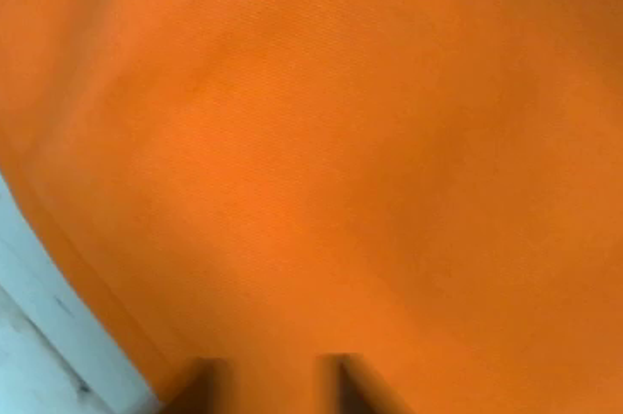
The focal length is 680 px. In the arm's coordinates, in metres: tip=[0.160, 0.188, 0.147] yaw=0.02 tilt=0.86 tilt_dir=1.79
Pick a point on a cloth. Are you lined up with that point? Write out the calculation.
Cloth: pixel (487, 132)
Going straight down, the gripper lands at: (354, 321)
Error right in the picture ≈ 0.050 m
Error up in the picture ≈ 0.069 m
Picture right, in the arm's axes = (cos(yaw), sin(yaw)) = (cos(0.02), sin(0.02)) = (1.000, 0.020)
Picture up, in the arm's axes = (-sin(yaw), cos(yaw)) = (-0.020, 1.000)
Move = error right × picture right + error up × picture up = 0.050 × (1.000, 0.020) + 0.069 × (-0.020, 1.000) = (0.049, 0.070) m
Target = tip + move = (0.160, 0.188) + (0.049, 0.070) = (0.209, 0.258) m
Distance to move = √(0.049² + 0.070²) = 0.085 m
Lined up (within 0.02 m)? 0.085 ≥ 0.02, so no
